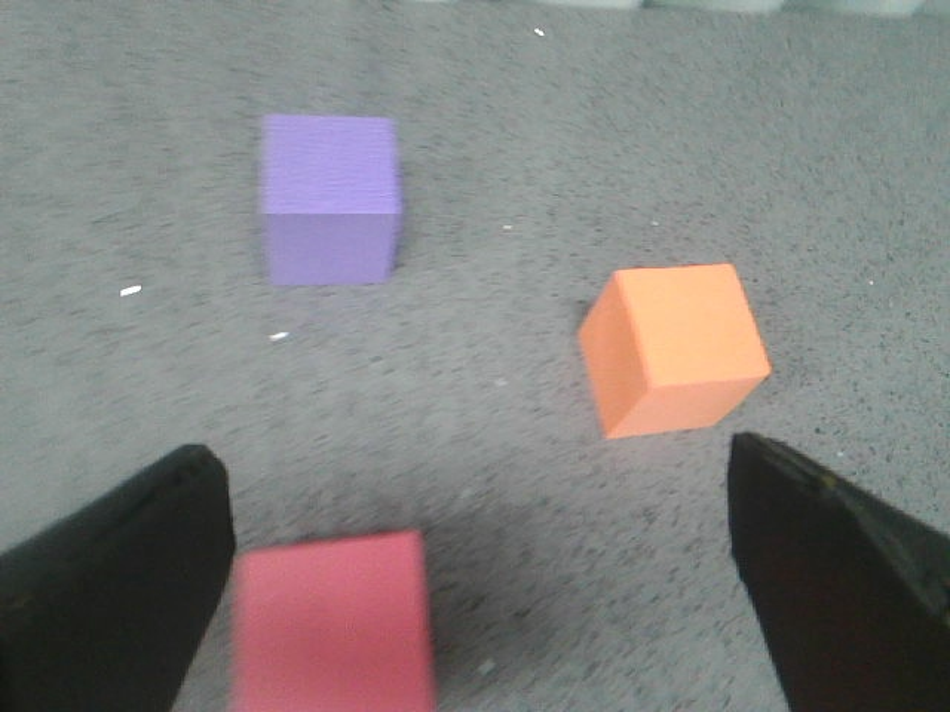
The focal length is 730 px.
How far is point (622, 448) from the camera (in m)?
0.358
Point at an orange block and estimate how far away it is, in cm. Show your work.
Location: (671, 341)
Endpoints: (588, 367), (755, 325)
Size in the image = √((755 − 588)² + (367 − 325)²) = 172 px
True size ≈ 8.1 cm
Depth = focal length × true size ÷ size in the image = 730 × 8.1 ÷ 172 = 34.4 cm
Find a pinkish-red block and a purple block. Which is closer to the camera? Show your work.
Pinkish-red block: at (331, 614), depth ≈ 24.3 cm
Purple block: at (331, 199), depth ≈ 32.8 cm
Comparison: 24.3 < 32.8
Answer: pinkish-red block
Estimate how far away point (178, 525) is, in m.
0.085
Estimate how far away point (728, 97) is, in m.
0.507
